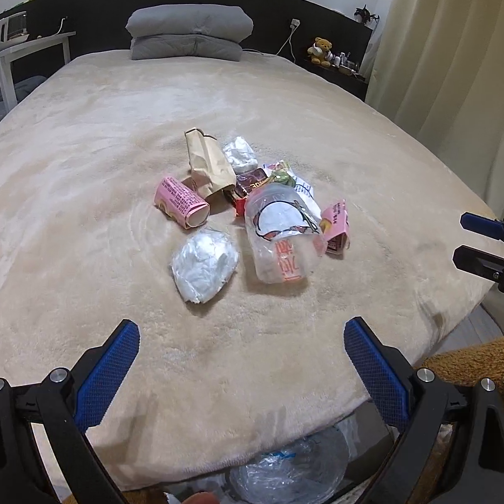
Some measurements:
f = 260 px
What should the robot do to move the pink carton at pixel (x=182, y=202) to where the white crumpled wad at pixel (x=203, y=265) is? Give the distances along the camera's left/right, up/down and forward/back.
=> right: 3.0 centimetres, down: 6.1 centimetres, back: 4.8 centimetres
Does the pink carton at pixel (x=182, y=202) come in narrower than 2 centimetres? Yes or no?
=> no
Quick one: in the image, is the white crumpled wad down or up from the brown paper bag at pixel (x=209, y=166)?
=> down
